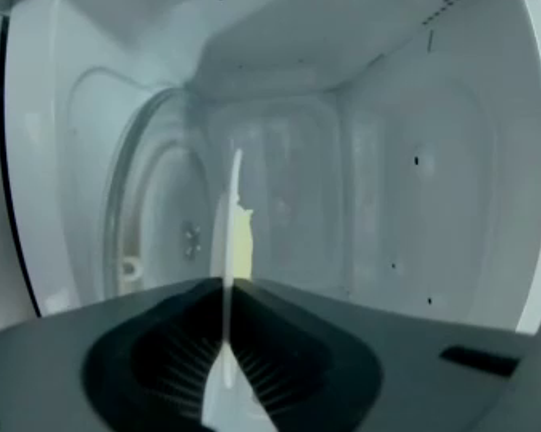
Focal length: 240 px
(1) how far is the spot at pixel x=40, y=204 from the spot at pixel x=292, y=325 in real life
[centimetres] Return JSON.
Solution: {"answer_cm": 9}
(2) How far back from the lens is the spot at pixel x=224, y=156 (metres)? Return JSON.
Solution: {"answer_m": 0.26}
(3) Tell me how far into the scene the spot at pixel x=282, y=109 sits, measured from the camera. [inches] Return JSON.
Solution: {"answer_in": 10}
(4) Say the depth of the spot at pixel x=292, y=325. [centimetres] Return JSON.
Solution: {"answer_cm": 7}
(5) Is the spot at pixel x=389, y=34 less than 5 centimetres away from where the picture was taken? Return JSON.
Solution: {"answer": false}
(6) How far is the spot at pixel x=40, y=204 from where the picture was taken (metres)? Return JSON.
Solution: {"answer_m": 0.06}
